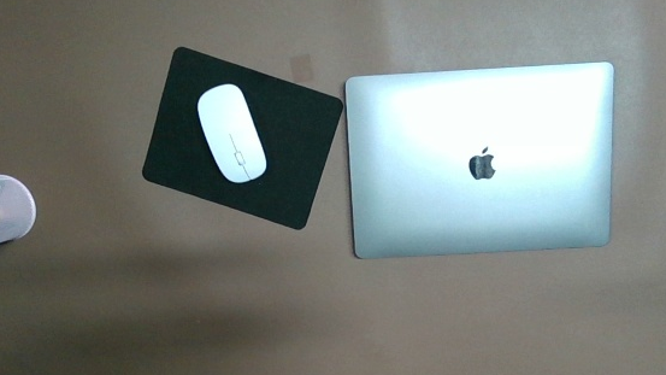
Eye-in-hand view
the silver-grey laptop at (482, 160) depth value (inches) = 21.3
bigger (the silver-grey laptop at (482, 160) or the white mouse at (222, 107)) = silver-grey laptop
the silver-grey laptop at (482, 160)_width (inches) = 8.2
